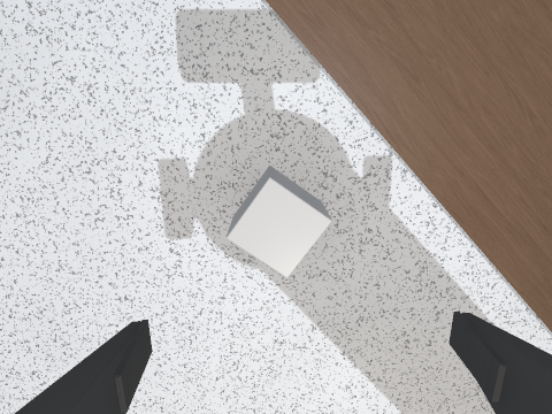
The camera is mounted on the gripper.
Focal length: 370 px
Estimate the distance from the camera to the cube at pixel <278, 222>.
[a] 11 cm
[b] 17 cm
b
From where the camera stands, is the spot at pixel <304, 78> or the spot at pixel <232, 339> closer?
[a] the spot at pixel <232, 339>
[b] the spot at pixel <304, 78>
b
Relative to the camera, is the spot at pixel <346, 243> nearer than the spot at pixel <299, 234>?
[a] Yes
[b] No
b
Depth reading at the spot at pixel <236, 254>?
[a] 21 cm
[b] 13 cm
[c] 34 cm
a
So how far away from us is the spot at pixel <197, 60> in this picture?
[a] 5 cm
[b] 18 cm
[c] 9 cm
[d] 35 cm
b
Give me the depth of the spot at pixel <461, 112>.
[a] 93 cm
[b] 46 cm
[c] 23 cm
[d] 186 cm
a
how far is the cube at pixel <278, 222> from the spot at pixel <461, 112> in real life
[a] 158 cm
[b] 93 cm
b
